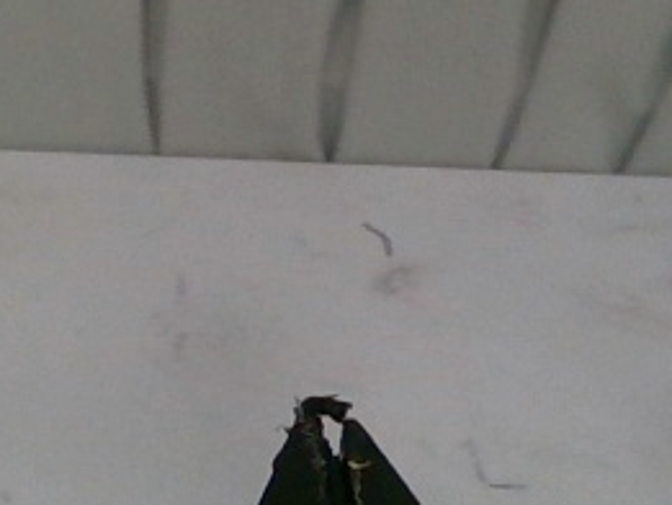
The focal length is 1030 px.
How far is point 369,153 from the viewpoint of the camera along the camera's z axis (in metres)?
0.68

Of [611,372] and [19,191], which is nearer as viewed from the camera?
[611,372]

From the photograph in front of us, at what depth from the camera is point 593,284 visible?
2.014 ft

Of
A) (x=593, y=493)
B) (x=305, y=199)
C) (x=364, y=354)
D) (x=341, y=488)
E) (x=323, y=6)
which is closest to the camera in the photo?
(x=341, y=488)

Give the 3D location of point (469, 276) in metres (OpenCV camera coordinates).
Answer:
(0.076, 0.013, 0.605)

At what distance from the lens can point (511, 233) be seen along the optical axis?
2.125 ft

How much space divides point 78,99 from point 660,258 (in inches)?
14.61

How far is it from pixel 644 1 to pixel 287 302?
278mm

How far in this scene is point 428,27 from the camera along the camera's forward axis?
61.5 centimetres

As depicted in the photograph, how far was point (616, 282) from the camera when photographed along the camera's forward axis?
0.62 m

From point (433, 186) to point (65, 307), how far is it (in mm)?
263

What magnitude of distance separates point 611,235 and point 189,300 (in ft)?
0.89

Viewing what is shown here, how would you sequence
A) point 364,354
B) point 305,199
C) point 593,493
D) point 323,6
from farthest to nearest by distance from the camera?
point 305,199
point 323,6
point 364,354
point 593,493

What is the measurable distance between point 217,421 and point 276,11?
0.25 meters

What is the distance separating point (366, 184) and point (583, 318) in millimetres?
169

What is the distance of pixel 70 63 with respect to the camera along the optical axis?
24.36 inches

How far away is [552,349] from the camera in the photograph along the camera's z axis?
562mm

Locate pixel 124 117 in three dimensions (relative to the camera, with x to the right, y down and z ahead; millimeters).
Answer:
(-137, -87, 651)

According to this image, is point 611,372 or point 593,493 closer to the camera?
point 593,493

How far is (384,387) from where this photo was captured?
522mm

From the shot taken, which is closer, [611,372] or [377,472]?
[377,472]

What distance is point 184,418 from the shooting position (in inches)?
19.21

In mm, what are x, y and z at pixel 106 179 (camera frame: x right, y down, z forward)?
(-148, -47, 649)
